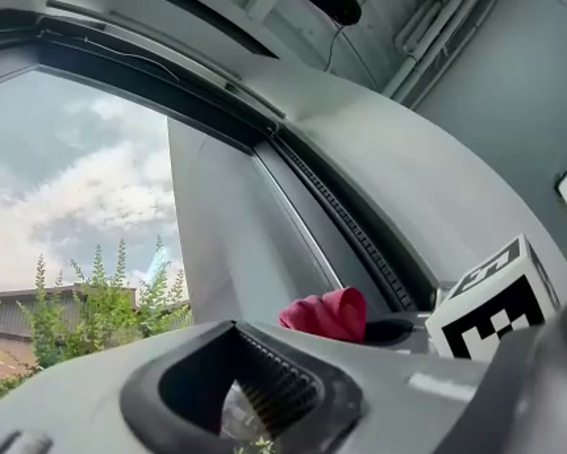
the point at (x=250, y=105) camera depth ... 508 millimeters
the point at (x=199, y=270) distance from viewpoint ... 897 millimeters
viewer distance to the point at (x=180, y=319) ... 1874 millimeters
the point at (x=180, y=319) ↔ the point at (x=278, y=87) distance ... 2259 millimeters
range the point at (x=305, y=223) to the point at (x=199, y=270) ... 679 millimeters
the point at (x=49, y=159) distance from viewpoint ... 1037 millimeters
depth reading for the point at (x=395, y=117) ... 419 millimeters
